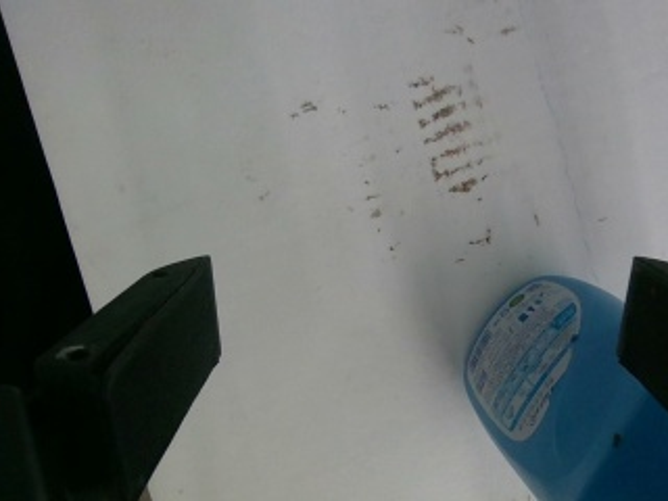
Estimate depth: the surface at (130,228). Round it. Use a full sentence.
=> The surface at (130,228) appears at a camera distance of 29 centimeters.
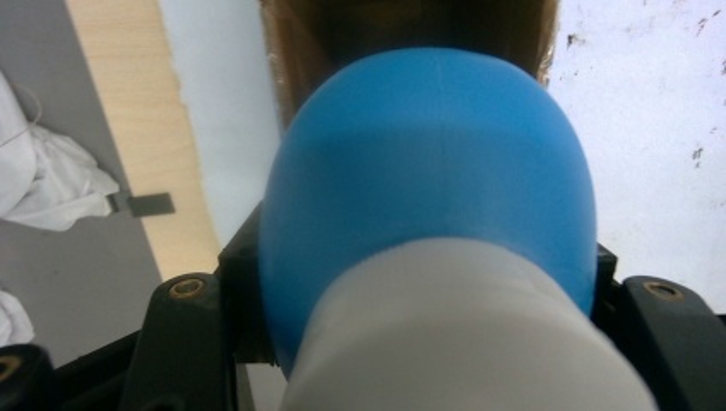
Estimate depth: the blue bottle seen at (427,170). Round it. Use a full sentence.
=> The blue bottle seen at (427,170) appears at a camera distance of 8 centimeters.
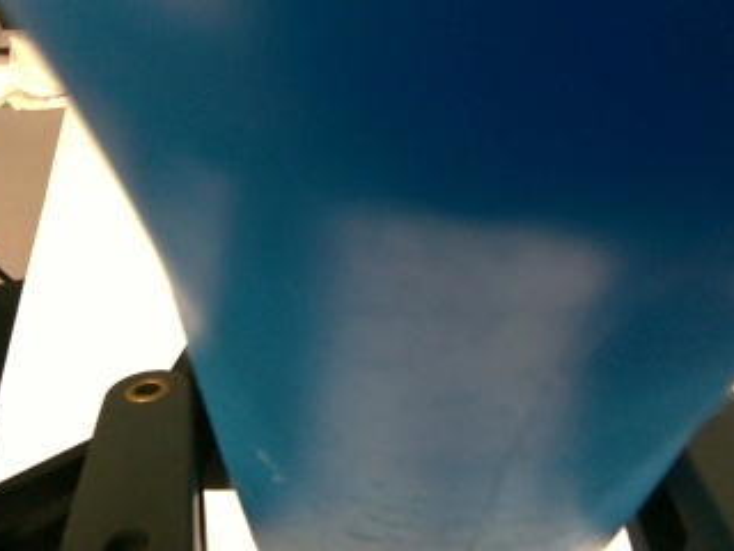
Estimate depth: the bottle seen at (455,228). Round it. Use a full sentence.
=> The bottle seen at (455,228) appears at a camera distance of 4 centimeters.
